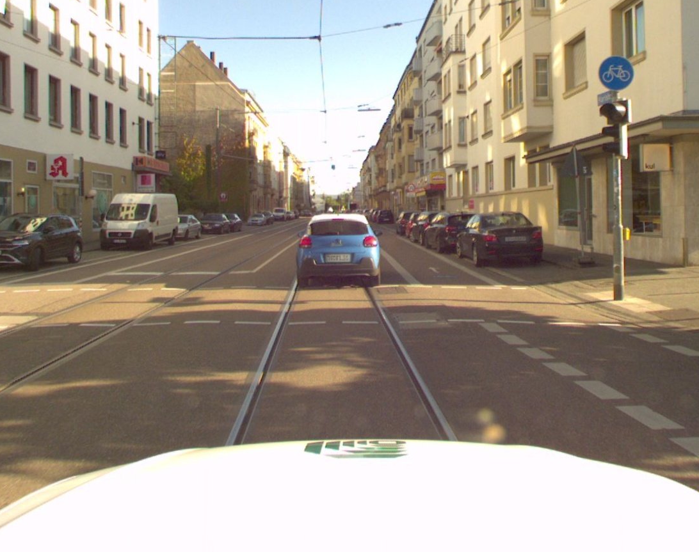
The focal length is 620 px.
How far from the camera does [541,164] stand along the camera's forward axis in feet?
78.2

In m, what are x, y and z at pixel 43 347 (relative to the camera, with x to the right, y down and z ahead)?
(-3.55, 0.79, 7.30)

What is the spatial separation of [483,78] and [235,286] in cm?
2427

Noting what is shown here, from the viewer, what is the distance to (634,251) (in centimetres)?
1638

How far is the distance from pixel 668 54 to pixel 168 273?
13.3 m

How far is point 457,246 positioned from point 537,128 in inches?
216

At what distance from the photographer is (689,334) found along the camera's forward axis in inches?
313

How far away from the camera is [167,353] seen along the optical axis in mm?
6803

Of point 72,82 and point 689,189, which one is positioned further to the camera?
point 72,82

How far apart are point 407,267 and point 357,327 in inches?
349

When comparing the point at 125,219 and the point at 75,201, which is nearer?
the point at 125,219

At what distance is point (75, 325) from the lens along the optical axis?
8.67 m

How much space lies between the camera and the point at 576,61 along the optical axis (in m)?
20.3

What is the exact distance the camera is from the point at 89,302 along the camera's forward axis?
1103cm

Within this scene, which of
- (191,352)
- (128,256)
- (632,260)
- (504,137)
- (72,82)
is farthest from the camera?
(72,82)

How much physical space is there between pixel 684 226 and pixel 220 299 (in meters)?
10.3

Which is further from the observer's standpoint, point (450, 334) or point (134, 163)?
point (134, 163)

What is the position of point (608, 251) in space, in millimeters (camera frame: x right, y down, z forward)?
(7454, -742, 17990)

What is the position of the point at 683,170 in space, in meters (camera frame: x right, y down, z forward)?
(7.46, -2.36, 13.76)

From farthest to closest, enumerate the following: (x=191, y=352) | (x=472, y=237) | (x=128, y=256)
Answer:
1. (x=128, y=256)
2. (x=472, y=237)
3. (x=191, y=352)

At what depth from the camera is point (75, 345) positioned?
24.6ft

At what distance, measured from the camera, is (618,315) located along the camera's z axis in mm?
9410

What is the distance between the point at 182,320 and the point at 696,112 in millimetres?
10924
